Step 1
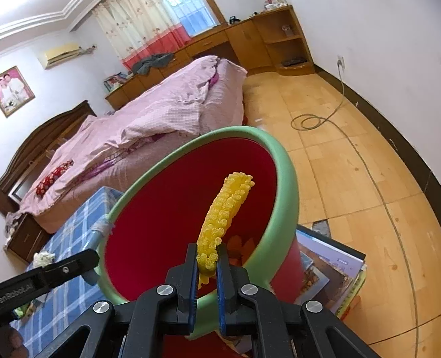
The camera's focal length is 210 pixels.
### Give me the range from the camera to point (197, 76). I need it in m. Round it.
~1.2 meters.

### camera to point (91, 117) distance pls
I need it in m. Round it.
~2.5 meters.

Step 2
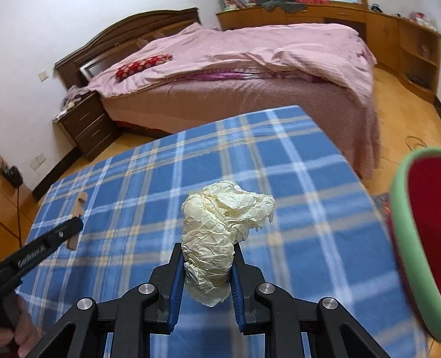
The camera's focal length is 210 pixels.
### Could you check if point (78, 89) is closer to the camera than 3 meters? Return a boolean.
True

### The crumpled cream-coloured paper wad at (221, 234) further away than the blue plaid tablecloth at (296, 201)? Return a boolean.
False

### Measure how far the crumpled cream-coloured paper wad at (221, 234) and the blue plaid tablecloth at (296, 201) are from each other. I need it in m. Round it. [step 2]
~0.1 meters.

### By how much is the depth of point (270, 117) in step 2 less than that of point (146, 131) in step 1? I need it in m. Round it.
0.4 meters.

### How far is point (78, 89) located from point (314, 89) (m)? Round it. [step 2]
~1.9 meters.

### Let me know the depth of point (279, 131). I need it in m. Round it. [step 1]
~1.3 meters.

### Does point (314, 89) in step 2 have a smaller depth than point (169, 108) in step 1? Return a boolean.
True

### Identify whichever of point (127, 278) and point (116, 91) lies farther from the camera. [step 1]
Point (116, 91).

